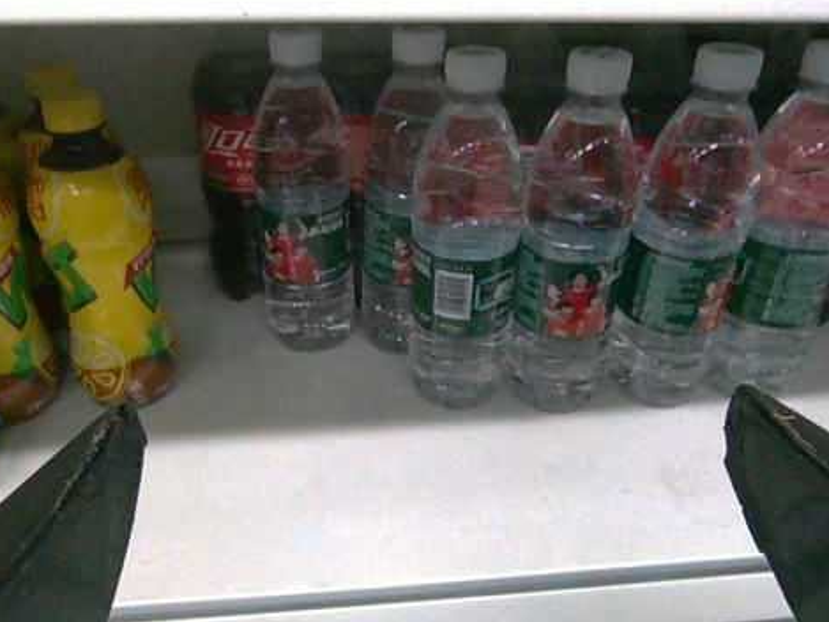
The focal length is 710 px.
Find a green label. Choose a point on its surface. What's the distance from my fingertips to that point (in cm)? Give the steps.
Where the fingertips would meet: at (427, 435), depth ~ 10.0 cm
Green label: at (462, 295), depth ~ 40.8 cm
Forward = object depth - fingertip depth = 40.8 - 10.0 = 30.8 cm
Right of the fingertips ~ 4.7 cm
Down from the fingertips ~ -1.1 cm
Distance = sqrt(forward**2 + right**2 + down**2) = sqrt(30.8**2 + 4.7**2 + (-1.1)**2) = 31.2 cm
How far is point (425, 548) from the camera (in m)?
0.370
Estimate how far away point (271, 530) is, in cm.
38.0
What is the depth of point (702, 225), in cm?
39.0
